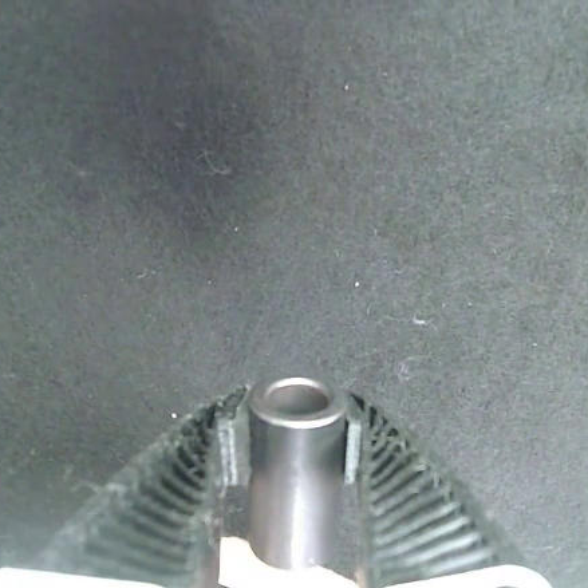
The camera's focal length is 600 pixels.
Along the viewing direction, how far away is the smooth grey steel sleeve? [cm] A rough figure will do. Roughly 12 cm.
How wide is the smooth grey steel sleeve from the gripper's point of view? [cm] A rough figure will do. Roughly 2 cm.
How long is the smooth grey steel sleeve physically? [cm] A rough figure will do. Roughly 4 cm.
